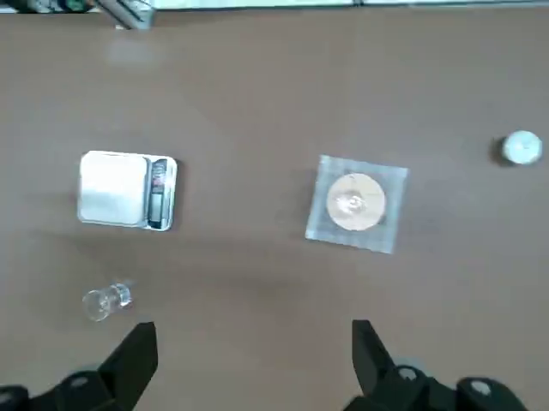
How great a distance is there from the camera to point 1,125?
2.484ft

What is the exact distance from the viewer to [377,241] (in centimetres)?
48.2

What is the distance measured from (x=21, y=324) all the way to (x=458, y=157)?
0.979m

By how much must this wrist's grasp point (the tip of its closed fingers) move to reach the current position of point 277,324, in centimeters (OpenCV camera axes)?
(1.2, 17.3, 48.3)

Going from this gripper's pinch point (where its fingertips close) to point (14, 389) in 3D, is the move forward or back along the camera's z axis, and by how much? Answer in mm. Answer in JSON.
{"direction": "back", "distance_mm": 62}

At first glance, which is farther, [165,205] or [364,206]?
[165,205]

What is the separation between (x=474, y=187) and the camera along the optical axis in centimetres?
57.5

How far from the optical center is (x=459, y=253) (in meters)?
0.579

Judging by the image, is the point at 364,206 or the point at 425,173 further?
the point at 425,173

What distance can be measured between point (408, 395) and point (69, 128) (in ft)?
2.733

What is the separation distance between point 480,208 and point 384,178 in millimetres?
224

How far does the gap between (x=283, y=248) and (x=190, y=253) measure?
0.630 ft

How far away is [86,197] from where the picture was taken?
0.671 meters

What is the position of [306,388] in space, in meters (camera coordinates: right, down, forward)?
(0.059, 0.345, 0.627)

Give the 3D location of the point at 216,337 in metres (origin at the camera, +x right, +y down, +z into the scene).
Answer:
(-0.118, 0.262, 0.661)

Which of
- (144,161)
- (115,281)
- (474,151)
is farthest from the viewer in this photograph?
(115,281)

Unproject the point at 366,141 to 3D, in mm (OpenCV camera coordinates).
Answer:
(167, -120, 610)

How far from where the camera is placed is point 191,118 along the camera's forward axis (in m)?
0.673

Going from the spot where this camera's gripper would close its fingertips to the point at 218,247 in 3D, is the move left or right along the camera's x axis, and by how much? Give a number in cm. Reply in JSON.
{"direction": "left", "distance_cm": 10.5}

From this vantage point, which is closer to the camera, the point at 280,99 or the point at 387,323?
the point at 387,323

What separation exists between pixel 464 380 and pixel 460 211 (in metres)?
0.558

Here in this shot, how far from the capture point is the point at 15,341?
749 mm

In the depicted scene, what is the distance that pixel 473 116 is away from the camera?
576 millimetres

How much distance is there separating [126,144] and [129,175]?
0.084m

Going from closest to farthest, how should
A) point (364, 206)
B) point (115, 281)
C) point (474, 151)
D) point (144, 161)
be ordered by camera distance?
1. point (364, 206)
2. point (474, 151)
3. point (144, 161)
4. point (115, 281)

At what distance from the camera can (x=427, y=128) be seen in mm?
590

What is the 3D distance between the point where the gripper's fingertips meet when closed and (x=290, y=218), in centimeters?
48.2
